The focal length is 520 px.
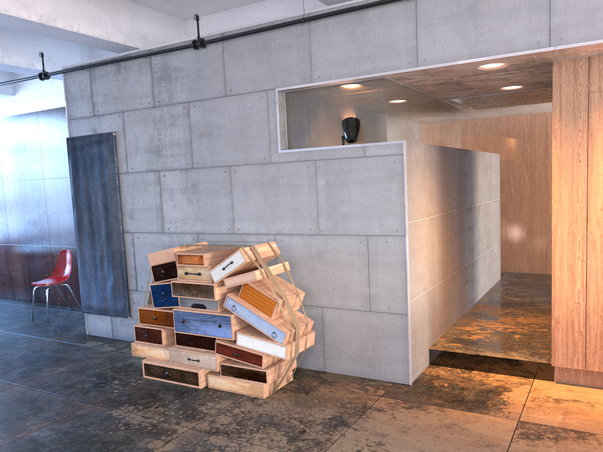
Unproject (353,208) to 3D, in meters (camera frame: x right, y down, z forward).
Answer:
(0.27, -0.26, 4.70)

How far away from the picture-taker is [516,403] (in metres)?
4.16

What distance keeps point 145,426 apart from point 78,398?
1.00 metres

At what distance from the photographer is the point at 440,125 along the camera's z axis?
6.02 m

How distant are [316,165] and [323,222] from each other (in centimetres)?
53

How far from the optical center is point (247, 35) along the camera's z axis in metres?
4.94

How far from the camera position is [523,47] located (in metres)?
3.88

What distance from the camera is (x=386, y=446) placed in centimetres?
358

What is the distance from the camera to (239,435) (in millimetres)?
3827

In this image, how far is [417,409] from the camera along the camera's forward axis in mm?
4123

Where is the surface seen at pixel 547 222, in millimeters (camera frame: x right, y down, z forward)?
(3653, -239, 8495)

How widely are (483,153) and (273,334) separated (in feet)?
14.0

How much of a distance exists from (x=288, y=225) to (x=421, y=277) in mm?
1356

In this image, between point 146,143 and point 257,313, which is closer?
point 257,313

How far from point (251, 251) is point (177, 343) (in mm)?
1289

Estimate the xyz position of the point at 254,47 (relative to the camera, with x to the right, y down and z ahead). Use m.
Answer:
(-0.67, -1.82, 5.02)

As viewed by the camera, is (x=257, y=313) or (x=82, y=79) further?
(x=82, y=79)

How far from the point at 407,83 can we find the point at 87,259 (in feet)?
14.5

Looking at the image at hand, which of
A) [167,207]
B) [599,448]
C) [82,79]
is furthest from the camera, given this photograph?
[82,79]

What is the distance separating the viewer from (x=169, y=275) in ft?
16.3

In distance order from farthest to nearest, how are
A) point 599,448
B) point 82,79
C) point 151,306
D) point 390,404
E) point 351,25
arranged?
1. point 82,79
2. point 151,306
3. point 351,25
4. point 390,404
5. point 599,448

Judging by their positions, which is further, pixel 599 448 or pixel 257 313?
pixel 257 313

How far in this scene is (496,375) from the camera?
187 inches
